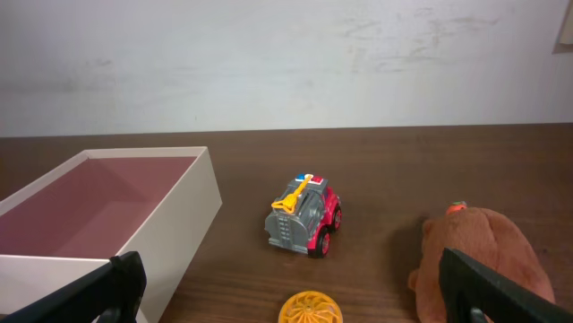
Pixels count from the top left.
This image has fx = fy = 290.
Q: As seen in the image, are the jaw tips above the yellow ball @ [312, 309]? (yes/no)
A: Yes.
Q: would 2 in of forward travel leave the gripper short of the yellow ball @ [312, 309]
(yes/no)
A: yes
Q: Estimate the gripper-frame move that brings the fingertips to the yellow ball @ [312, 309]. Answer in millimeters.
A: Go 23 mm right, 139 mm down and 95 mm forward.
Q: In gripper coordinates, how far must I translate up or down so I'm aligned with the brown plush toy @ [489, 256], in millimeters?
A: It's 75 mm down.
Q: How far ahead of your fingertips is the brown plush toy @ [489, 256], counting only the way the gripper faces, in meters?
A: 0.086 m.
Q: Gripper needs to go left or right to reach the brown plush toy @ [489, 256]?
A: Right, that's it.
